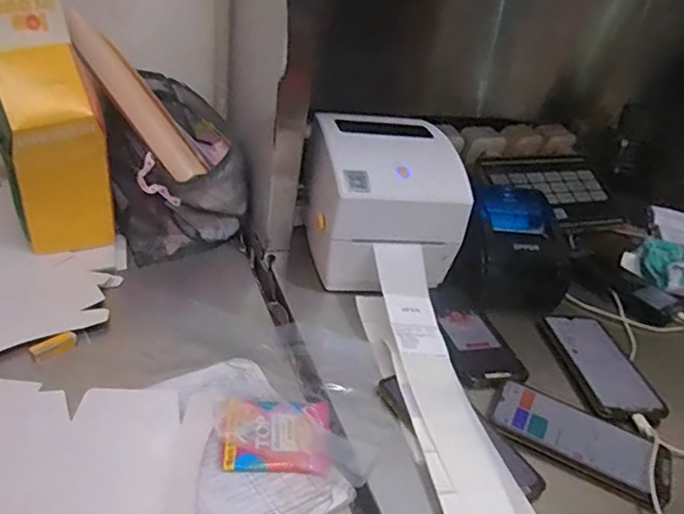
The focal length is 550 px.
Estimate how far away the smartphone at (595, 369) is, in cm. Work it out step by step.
Edges: (568, 317), (655, 424)
True size across the view ~ 16.6 cm
Size in pixels = sqrt((655 - 568)**2 + (424 - 317)**2) = 138 px
Distance = focal length * true size / size in pixels = 550 * 16.6 / 138 = 66.2 cm
